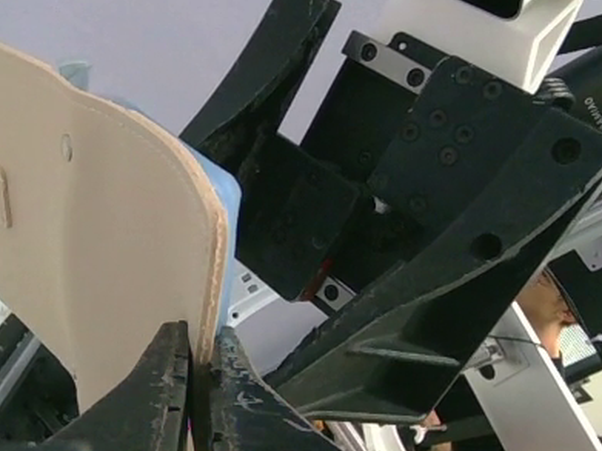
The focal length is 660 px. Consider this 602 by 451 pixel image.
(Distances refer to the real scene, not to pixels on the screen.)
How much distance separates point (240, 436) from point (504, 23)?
0.18 meters

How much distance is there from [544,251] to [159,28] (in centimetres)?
66.5

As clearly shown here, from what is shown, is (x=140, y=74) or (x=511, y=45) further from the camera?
(x=140, y=74)

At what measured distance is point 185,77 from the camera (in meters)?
0.79

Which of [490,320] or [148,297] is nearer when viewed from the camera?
[148,297]

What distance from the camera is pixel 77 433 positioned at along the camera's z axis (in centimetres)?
8.0

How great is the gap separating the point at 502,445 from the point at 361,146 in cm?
103.5

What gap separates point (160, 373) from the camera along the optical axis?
0.10 m

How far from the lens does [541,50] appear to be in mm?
220

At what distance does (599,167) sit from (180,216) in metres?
0.11

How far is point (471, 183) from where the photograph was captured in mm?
213

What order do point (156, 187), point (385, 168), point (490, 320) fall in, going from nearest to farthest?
1. point (156, 187)
2. point (490, 320)
3. point (385, 168)

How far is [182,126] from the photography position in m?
0.81

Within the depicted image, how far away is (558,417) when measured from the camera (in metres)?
1.06

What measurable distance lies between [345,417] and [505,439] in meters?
1.04

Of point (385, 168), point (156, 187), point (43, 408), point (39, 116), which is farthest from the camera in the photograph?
point (43, 408)

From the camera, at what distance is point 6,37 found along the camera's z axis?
2.503 ft

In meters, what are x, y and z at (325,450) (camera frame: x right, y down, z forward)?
(0.003, 0.028, 0.081)

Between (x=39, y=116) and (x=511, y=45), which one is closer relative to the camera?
(x=39, y=116)

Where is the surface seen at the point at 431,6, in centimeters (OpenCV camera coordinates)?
(4.3, -7.4, 23.5)

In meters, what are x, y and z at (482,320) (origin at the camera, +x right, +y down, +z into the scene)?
(0.053, 0.029, 0.204)

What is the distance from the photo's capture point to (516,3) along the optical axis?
0.704 ft

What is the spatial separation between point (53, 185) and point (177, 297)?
0.06 meters
